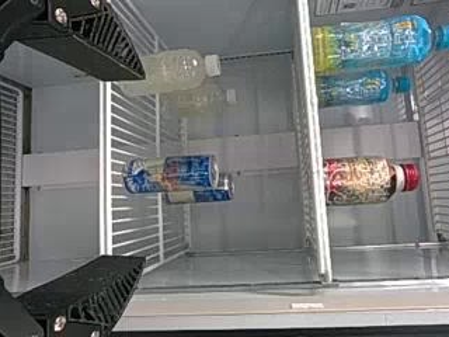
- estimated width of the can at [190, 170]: 4.8 centimetres
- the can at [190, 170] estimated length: 7.8 centimetres
